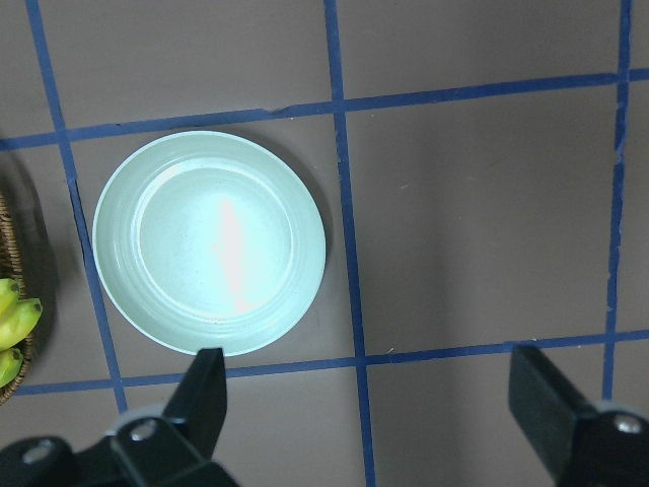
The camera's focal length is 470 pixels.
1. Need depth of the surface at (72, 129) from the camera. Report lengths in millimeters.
406 mm
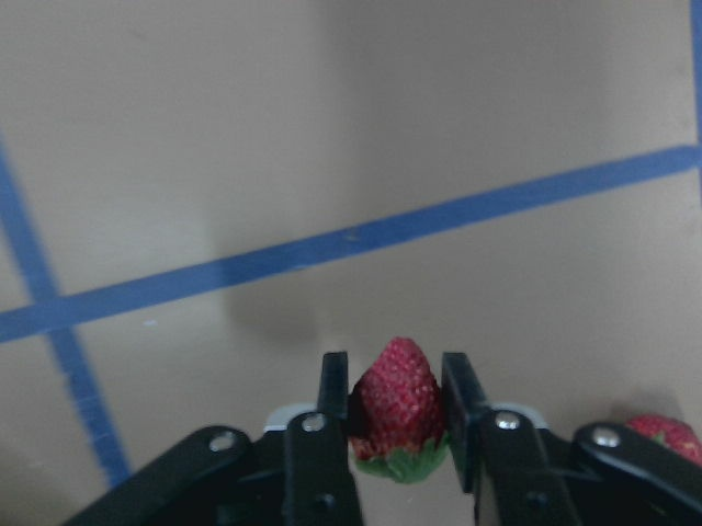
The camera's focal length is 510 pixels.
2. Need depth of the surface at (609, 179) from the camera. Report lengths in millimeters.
181 mm
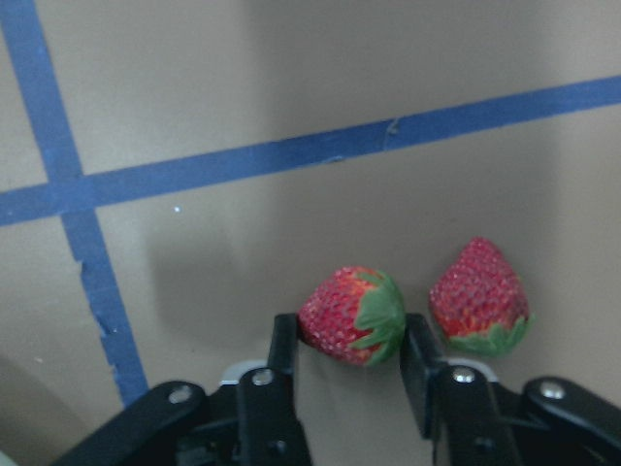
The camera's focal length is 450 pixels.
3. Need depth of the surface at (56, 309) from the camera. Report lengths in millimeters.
140 mm
